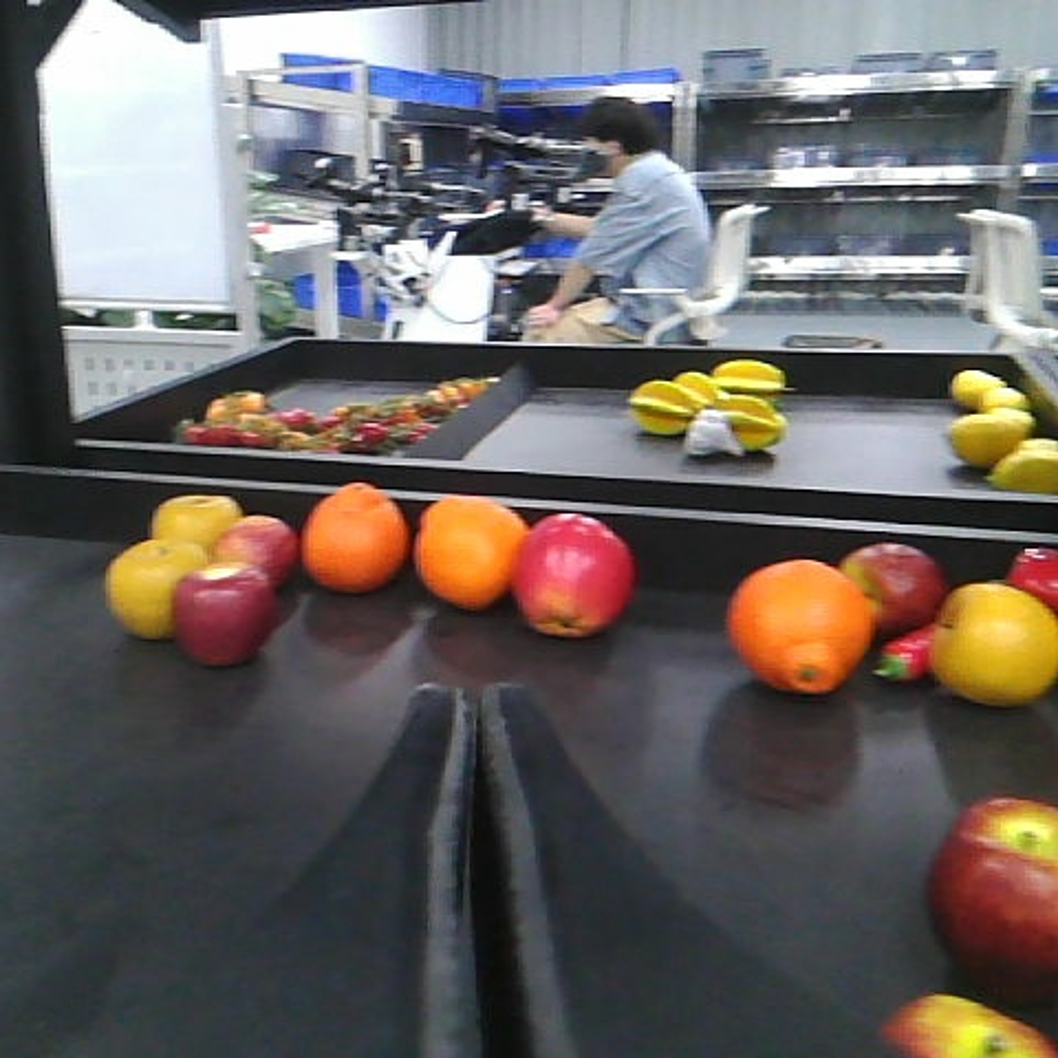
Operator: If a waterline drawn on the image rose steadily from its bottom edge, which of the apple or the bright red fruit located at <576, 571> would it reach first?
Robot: the apple
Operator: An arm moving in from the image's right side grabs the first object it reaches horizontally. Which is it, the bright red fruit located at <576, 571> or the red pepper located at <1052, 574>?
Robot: the red pepper
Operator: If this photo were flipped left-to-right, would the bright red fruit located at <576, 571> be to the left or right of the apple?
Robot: right
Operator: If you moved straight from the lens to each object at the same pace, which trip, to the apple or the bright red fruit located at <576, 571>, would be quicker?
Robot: the apple
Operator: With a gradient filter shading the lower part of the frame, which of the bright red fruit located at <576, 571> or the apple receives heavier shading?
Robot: the apple
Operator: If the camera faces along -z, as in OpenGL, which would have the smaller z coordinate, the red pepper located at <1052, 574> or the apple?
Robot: the red pepper
